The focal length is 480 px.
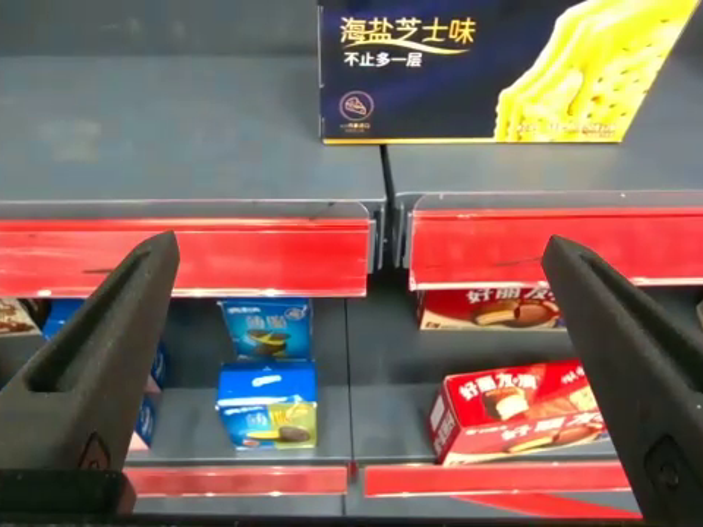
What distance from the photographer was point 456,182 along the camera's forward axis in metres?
0.243

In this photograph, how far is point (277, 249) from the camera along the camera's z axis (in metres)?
0.236

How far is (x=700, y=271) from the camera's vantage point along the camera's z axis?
266 mm

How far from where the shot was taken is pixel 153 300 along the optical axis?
0.105 meters

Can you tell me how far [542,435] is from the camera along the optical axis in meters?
0.499

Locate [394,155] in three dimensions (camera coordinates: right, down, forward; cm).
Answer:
(2.3, -5.7, 25.5)

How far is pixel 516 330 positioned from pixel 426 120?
1.505 ft

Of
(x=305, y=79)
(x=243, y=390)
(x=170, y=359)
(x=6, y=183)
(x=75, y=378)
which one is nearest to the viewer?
(x=75, y=378)

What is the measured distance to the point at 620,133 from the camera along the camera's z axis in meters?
0.259

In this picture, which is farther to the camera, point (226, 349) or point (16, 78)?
point (226, 349)

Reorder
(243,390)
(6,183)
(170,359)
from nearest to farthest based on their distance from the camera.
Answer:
(6,183), (243,390), (170,359)

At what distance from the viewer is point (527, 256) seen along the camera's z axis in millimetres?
256

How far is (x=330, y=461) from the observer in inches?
21.05

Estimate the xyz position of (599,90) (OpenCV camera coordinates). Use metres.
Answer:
(0.123, -0.086, 0.242)

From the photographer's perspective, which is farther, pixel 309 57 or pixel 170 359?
pixel 170 359

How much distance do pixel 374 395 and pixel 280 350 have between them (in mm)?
126

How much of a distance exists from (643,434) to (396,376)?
523mm

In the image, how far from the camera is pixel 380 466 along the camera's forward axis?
1.767ft

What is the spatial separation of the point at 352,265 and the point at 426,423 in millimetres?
383

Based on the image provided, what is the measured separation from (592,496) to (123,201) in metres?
0.580

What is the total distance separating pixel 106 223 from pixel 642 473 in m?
0.231

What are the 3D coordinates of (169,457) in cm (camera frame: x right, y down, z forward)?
(-19.8, 21.1, 51.0)

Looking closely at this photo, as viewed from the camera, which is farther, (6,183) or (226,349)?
(226,349)
